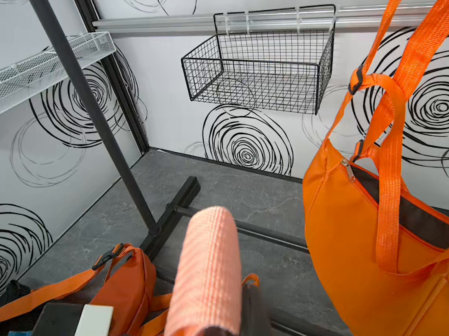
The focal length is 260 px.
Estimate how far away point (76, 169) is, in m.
0.817
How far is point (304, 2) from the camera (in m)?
0.530
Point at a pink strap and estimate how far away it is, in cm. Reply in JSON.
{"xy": [207, 296], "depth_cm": 7.5}
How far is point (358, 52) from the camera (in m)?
0.547
